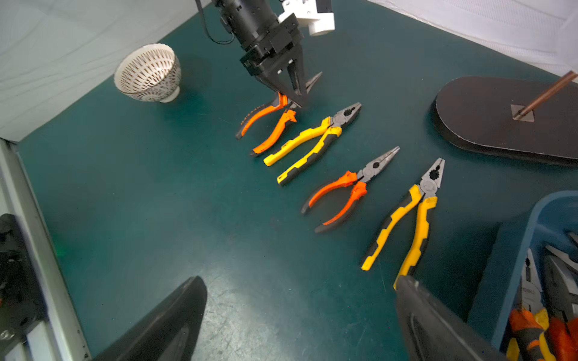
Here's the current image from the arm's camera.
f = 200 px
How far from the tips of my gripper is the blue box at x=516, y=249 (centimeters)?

23.3 centimeters

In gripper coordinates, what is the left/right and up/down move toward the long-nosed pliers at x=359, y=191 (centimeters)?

8.4 centimeters to the right and 5.5 centimeters down

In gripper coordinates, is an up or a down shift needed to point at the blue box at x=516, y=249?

Down

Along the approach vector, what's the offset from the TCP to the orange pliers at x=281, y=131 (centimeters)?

27.7 centimeters

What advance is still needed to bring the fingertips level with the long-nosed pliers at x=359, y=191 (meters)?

0.183 meters

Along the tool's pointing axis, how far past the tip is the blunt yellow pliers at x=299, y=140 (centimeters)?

26.0 centimeters

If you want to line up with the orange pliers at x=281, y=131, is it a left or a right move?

Left

